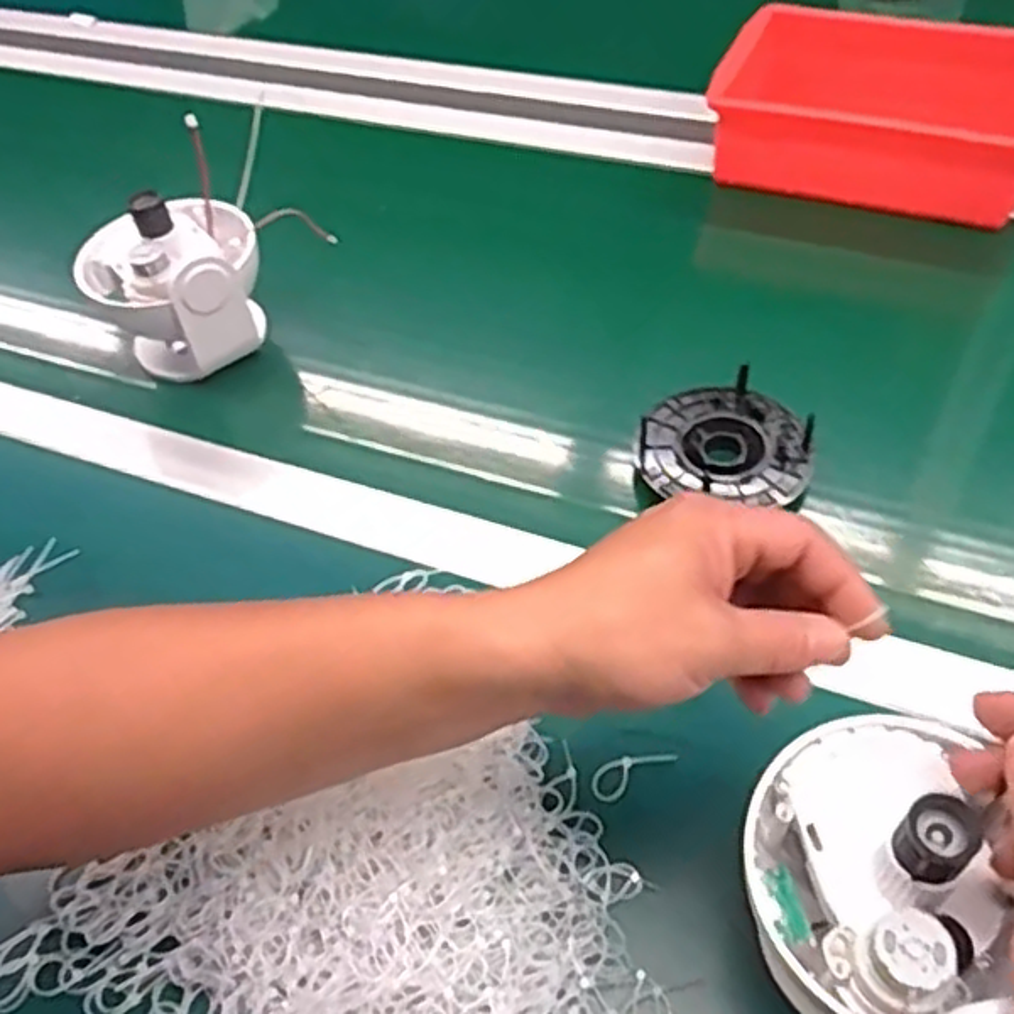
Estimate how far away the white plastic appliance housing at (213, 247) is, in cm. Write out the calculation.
Edge pixels: (289, 208), (153, 378)
True size ≈ 15.3 cm
Size in pixels = sqrt((289 - 153)^2 + (378 - 208)^2) = 218 px
Focal length ≈ 940 px
Distance from the camera = focal length * true size / size in pixels = 940 * 15.3 / 218 = 66.0 cm
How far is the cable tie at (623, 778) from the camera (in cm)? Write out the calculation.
Edge pixels: (600, 803), (672, 753)
True size ≈ 4.1 cm
Size in pixels = sqrt((672 - 600)^2 + (803 - 753)^2) = 88 px
Distance from the camera = focal length * true size / size in pixels = 940 * 4.1 / 88 = 43.8 cm
